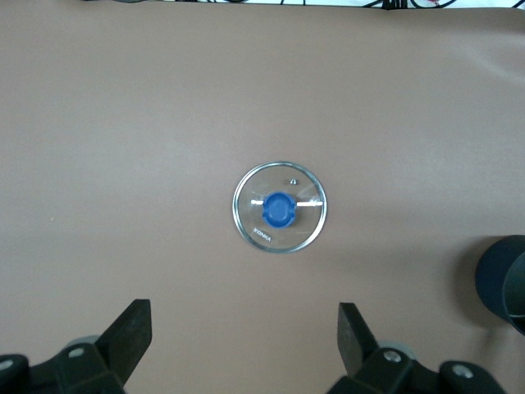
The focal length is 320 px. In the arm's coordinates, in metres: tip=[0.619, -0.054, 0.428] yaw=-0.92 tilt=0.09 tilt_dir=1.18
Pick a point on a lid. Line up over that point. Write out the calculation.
Lid: pixel (280, 206)
Going straight down, the gripper lands at: (271, 231)
Gap right in the image ≈ 0.020 m
Gap up in the image ≈ 0.049 m
Image right, in the arm's axes = (cos(yaw), sin(yaw)) = (cos(-0.92), sin(-0.92)) = (0.606, -0.796)
Image up, in the arm's axes = (-sin(yaw), cos(yaw)) = (0.796, 0.606)
Move = gap right × image right + gap up × image up = 0.020 × (0.606, -0.796) + 0.049 × (0.796, 0.606) = (0.051, 0.014) m
Goal = tip + move = (0.619, -0.054) + (0.051, 0.014) = (0.670, -0.040) m
Length of the move = √(0.051² + 0.014²) = 0.053 m
Lined up before the move (within 0.02 m)? 0.053 ≥ 0.02, so no
